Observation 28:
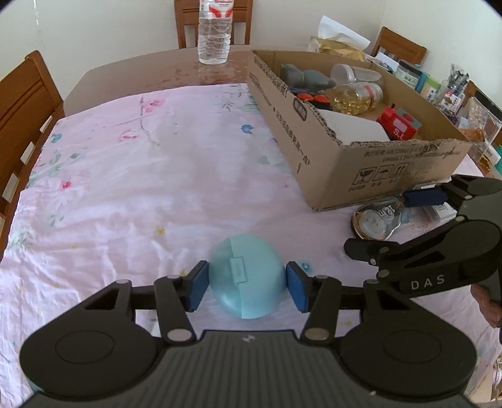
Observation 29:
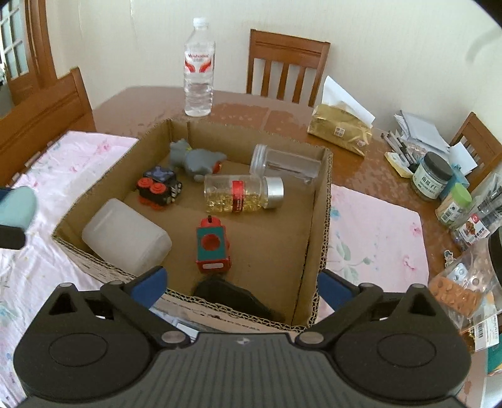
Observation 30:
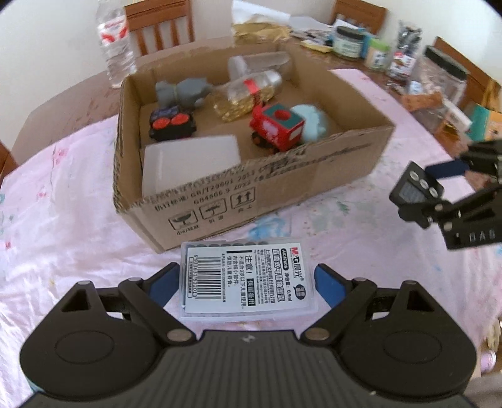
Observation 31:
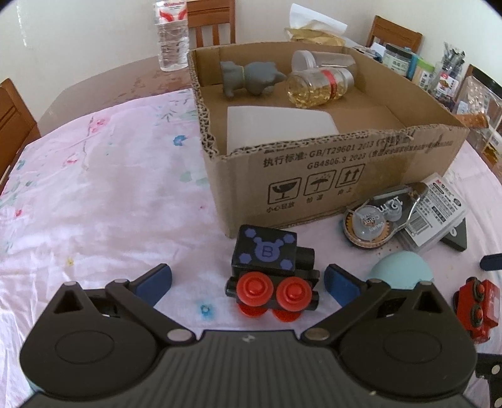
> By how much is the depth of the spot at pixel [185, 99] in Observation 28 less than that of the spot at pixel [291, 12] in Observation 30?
28.3 inches
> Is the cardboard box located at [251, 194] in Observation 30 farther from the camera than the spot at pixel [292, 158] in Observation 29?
no
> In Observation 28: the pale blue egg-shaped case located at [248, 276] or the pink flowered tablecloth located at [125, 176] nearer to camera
the pale blue egg-shaped case
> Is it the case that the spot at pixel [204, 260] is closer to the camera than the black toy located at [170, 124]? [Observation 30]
yes
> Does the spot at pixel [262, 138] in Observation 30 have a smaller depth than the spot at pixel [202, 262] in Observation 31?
no
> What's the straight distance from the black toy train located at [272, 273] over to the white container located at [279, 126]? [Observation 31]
3.9 inches
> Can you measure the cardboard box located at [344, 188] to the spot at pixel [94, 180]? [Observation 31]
8.9 inches
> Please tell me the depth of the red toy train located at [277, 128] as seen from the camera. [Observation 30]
7.9 inches
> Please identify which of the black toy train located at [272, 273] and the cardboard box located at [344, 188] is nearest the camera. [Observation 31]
the black toy train
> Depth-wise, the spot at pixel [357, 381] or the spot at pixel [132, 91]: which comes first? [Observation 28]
the spot at pixel [357, 381]
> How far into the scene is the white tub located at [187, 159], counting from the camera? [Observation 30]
7.3 inches
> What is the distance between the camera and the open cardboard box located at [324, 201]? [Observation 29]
9.7 inches
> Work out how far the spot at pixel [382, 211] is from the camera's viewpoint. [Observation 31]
6.2 inches
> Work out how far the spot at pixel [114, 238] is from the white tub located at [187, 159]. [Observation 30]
4.4 inches
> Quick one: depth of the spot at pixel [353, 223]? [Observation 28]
7.5 inches
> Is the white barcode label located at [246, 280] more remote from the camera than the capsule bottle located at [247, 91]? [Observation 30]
no
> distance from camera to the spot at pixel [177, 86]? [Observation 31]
13.0 inches
